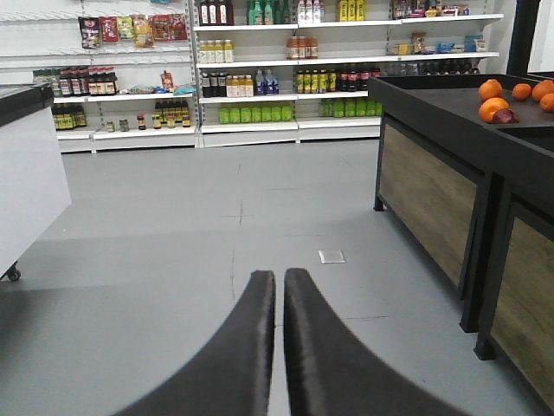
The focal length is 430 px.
The point at [512, 72] is how far from the camera, in feet? A rough figure will do. 7
The point at [332, 56] is how far from the camera, in feet? A rough figure will do. 14
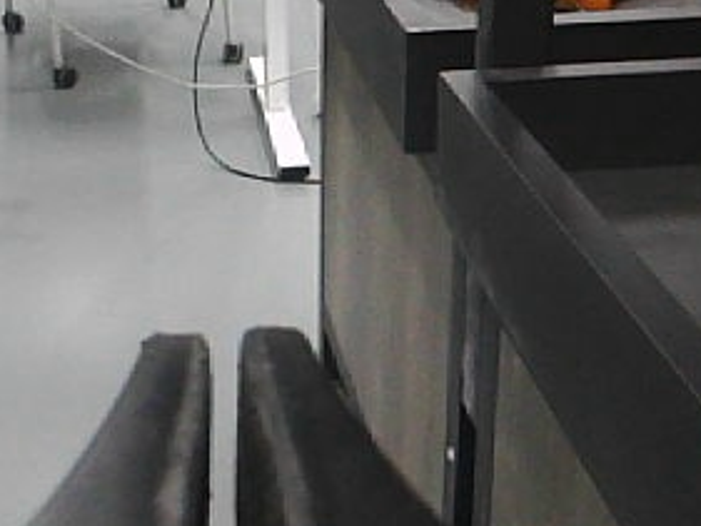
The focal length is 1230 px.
The point at [16, 175] is how far from the camera, in feet? A rough figure will do. 8
The point at [415, 135] is how far from the camera, in feet? A rough figure will do. 3
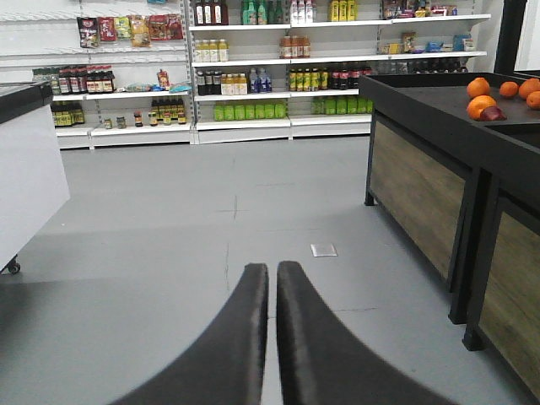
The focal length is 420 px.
The point at [407, 106] is how far from the camera, in feet? A rough figure will do. 5
The point at [143, 218] is how far from the camera, in feet? A rough figure will do. 8
